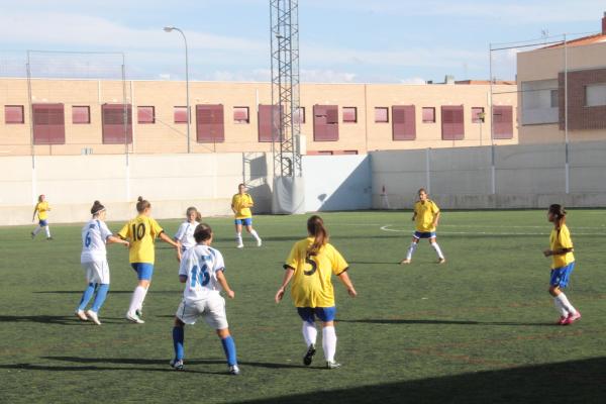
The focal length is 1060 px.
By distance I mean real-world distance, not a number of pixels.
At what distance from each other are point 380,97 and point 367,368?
6947 cm

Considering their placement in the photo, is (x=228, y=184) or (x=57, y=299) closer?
(x=57, y=299)

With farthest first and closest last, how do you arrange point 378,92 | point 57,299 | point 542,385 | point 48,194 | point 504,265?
point 378,92
point 48,194
point 504,265
point 57,299
point 542,385

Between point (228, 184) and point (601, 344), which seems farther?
point (228, 184)

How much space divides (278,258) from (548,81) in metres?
42.0

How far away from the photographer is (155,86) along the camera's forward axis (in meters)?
71.5

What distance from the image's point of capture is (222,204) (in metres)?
58.6

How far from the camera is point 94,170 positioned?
55500 mm

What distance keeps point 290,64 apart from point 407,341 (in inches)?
1942

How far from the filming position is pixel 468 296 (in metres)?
17.1

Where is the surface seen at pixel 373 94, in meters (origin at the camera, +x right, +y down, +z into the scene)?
(5.28, -8.09, 79.44)

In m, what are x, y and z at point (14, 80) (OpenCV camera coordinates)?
(-18.06, -7.62, 66.19)

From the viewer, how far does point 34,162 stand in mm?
53719

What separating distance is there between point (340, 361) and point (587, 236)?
2043cm

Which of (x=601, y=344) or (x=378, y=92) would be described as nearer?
(x=601, y=344)

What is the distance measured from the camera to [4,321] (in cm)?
1548

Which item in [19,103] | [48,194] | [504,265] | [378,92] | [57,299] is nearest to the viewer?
[57,299]

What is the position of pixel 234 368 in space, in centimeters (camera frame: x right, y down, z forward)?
(-70, 171, 1086)

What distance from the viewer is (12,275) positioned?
23500 mm

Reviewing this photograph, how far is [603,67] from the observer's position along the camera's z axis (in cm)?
6012

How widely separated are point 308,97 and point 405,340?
214 feet

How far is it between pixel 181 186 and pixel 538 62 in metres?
23.3

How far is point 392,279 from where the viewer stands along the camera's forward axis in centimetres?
2034
